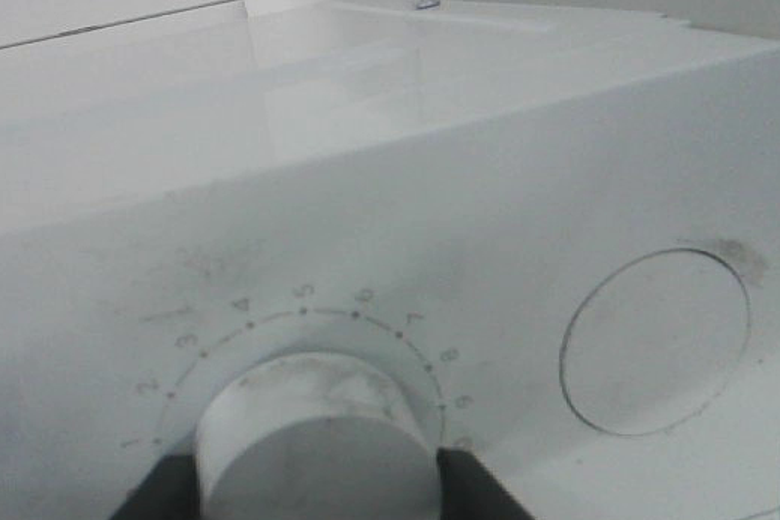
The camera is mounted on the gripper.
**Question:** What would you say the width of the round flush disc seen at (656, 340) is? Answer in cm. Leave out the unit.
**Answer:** 3.6

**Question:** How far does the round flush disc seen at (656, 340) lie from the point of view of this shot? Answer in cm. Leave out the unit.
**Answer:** 13.0

